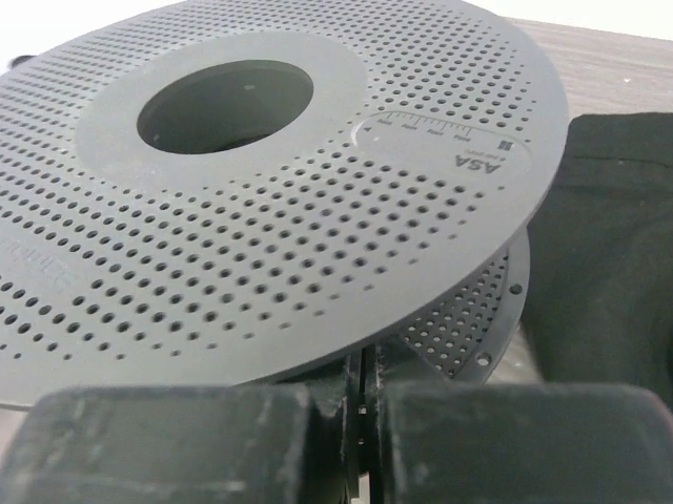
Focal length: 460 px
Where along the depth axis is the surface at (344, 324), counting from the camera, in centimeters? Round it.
8
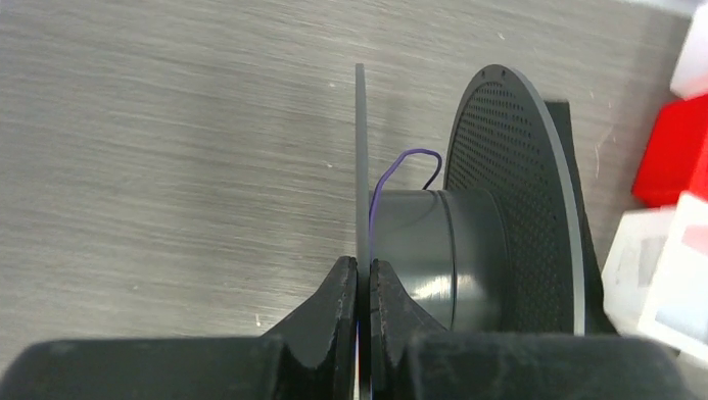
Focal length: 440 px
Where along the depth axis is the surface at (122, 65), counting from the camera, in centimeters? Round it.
37
